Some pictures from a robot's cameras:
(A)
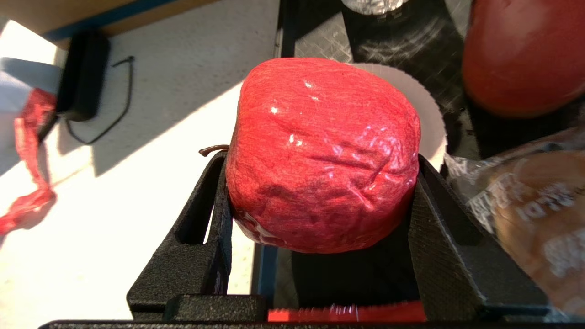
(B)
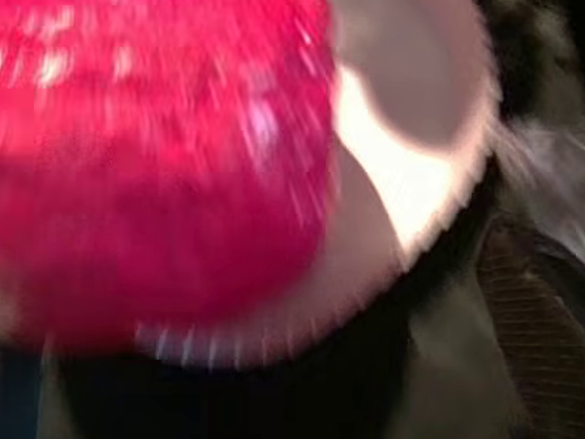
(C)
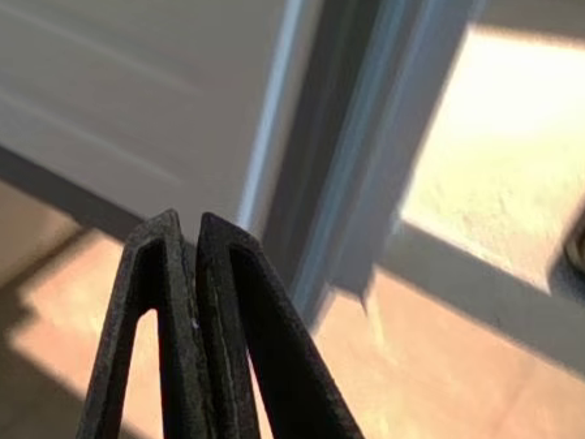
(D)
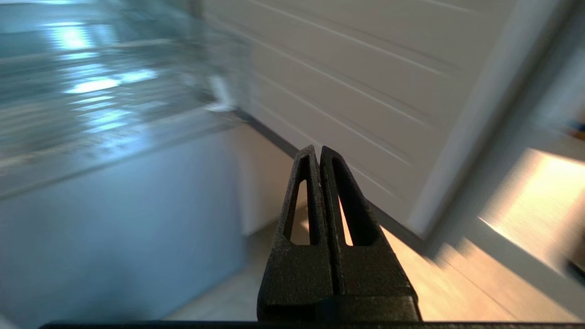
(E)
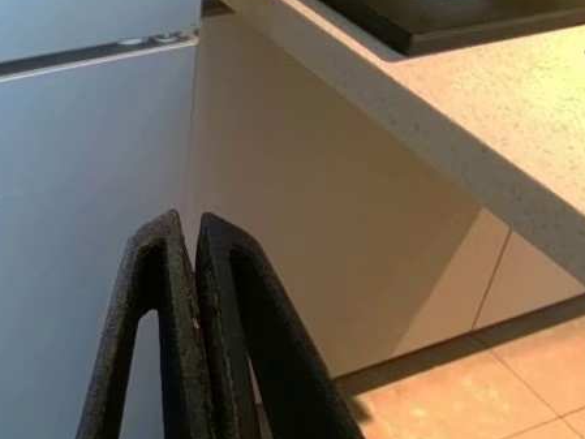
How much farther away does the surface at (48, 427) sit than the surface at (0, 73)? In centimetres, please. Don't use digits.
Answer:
twenty-eight centimetres
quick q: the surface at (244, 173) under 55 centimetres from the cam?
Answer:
nope
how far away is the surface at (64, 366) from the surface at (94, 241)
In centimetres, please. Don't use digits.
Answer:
eighteen centimetres
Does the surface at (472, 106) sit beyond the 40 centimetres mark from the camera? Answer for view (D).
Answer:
nope
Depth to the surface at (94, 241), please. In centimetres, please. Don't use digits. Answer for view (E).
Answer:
eighty-six centimetres
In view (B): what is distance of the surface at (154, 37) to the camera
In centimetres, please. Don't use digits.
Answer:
fourteen centimetres
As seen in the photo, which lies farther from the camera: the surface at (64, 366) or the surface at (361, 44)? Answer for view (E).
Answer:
the surface at (64, 366)
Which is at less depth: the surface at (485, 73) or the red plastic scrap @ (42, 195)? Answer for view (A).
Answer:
the surface at (485, 73)
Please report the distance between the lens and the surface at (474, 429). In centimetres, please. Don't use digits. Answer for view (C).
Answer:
one hundred fifty-four centimetres
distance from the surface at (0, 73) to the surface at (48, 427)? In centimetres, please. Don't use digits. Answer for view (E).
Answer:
forty-eight centimetres
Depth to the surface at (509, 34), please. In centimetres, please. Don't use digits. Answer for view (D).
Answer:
twenty-three centimetres
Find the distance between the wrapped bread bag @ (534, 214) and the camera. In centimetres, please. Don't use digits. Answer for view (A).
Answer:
thirteen centimetres
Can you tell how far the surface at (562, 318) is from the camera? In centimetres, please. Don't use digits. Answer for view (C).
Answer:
forty-six centimetres
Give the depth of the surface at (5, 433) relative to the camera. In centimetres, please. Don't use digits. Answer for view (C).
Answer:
one hundred twenty-seven centimetres
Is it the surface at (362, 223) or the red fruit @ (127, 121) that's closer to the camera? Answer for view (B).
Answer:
the red fruit @ (127, 121)
